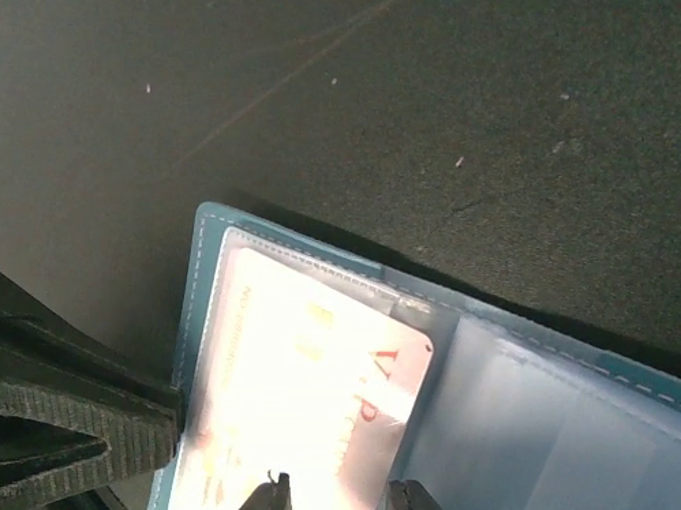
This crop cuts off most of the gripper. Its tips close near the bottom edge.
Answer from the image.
**Fingertips: closer than 0.09 m to the card holder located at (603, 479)? Reply YES or NO.**
YES

